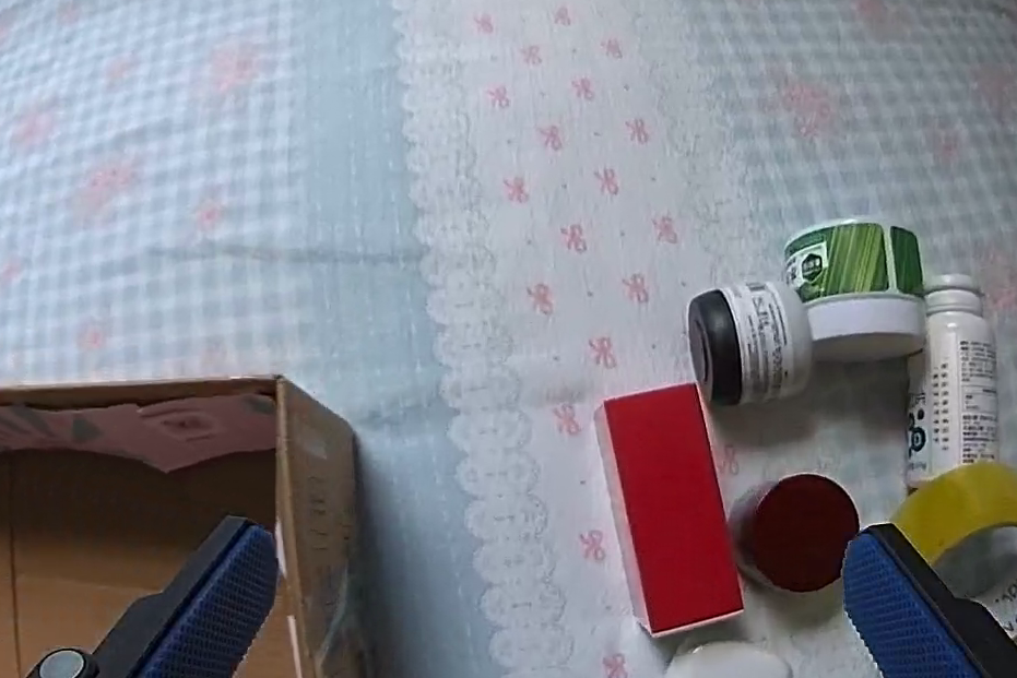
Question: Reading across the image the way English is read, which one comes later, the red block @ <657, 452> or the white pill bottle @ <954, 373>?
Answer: the white pill bottle

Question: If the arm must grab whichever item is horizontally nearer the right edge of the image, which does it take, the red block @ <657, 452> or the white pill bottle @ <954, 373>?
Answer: the white pill bottle

